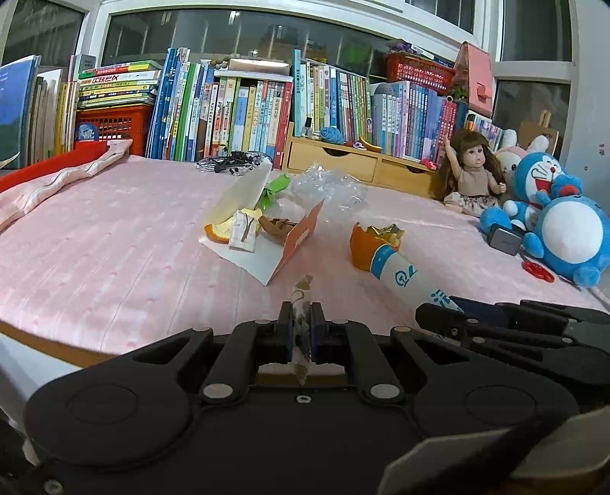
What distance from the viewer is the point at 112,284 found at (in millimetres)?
191

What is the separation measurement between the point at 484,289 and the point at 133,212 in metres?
0.454

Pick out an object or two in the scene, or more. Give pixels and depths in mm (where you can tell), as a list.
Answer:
- blue plush toy (564, 228)
- pink bedspread (114, 243): 244 mm
- thin wrapper (302, 293)

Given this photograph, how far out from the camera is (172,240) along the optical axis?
27.5 centimetres

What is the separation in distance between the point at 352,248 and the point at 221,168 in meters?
0.400

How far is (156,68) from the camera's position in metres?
0.551

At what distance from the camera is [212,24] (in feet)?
2.439

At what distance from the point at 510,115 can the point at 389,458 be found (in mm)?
1171

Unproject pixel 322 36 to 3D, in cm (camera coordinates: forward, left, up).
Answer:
(81.2, -6.7, 71.6)

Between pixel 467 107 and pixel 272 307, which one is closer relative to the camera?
pixel 272 307

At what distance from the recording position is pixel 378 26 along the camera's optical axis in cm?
72.5

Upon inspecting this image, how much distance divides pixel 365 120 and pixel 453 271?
572mm

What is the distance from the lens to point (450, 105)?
71.8cm

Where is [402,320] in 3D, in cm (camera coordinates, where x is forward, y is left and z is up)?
(22.6, -8.5, -6.8)

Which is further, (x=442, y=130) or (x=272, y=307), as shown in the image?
(x=442, y=130)

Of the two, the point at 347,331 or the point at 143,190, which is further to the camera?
the point at 143,190

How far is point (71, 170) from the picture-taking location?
14.00 inches

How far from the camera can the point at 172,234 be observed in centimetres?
28.8
